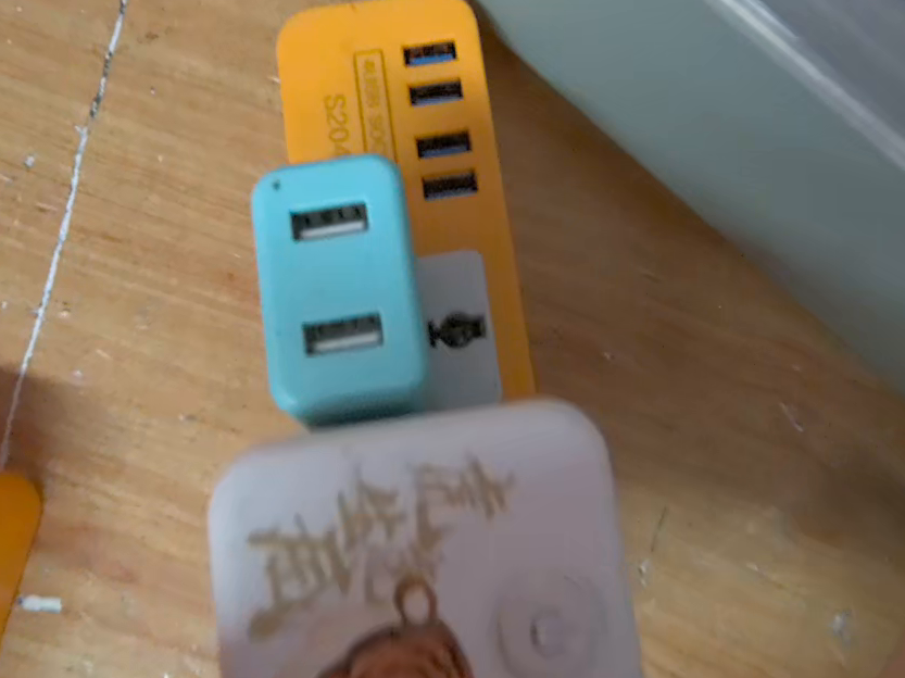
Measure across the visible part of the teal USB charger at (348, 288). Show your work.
Real size: about 2.5 cm
Opposite edges: (261, 300), (415, 280)
Apparent size = sqrt((415 - 261)^2 + (300 - 280)^2) = 155 px
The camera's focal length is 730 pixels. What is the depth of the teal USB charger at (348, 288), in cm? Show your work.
Distance = focal length * real size / apparent size = 730 * 2.5 / 155 = 11.8 cm
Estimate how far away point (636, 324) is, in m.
0.199
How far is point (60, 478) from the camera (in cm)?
18.9
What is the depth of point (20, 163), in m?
0.202
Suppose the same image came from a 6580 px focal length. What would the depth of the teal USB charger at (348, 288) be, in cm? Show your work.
Distance = focal length * real size / apparent size = 6580 * 2.5 / 155 = 106.1 cm
